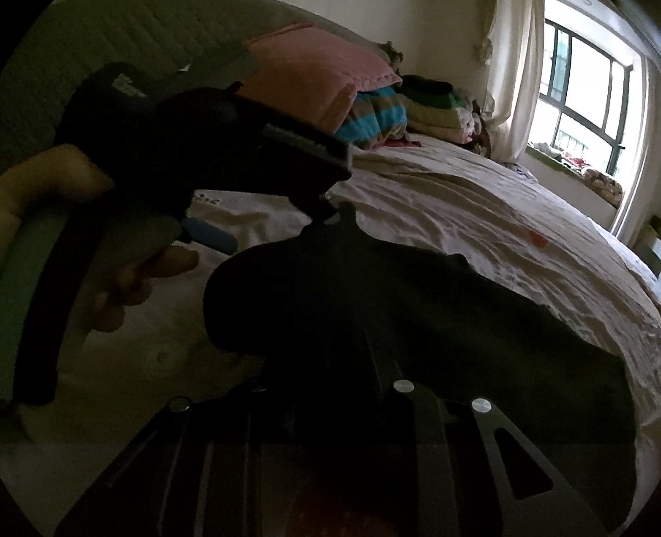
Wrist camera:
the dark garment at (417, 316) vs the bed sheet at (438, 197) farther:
the bed sheet
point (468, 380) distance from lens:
13.2 cm
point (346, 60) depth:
52.2 cm
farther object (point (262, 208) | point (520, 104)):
point (520, 104)
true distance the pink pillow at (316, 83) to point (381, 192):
29.0 cm
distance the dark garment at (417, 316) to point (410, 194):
27.8 cm
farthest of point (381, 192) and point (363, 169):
point (363, 169)
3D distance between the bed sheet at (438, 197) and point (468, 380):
34.4 cm
